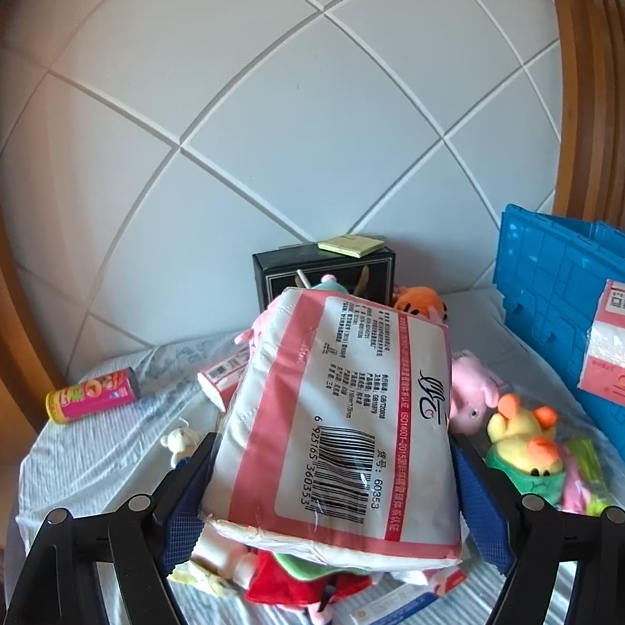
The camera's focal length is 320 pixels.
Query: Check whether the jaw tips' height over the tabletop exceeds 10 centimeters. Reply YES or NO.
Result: YES
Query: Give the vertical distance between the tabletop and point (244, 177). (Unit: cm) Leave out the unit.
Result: 34.5
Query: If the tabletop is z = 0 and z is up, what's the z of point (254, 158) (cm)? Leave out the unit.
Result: 38.5
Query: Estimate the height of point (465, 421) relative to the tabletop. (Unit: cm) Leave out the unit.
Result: 5.0
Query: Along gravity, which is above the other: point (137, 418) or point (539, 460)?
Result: point (539, 460)
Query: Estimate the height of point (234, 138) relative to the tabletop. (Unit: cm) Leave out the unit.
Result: 43.3
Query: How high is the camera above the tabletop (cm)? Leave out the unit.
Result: 40.3
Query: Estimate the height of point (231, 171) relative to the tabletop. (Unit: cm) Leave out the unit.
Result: 36.4
